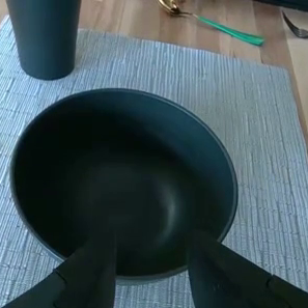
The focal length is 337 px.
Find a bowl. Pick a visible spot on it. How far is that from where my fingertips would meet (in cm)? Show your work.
Where the fingertips would meet: at (159, 248), depth ~ 11.0 cm
Bowl: at (124, 187), depth ~ 29.2 cm
Ahead = object depth - fingertip depth = 29.2 - 11.0 = 18.2 cm
Right of the fingertips ~ -1.3 cm
Down from the fingertips ~ -2.1 cm
Straight-line distance = sqrt(ahead**2 + right**2 + down**2) = sqrt(18.2**2 + (-1.3)**2 + (-2.1)**2) = 18.4 cm
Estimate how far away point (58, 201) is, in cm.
27.0
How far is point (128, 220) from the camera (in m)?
0.280
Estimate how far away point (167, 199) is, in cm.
28.6
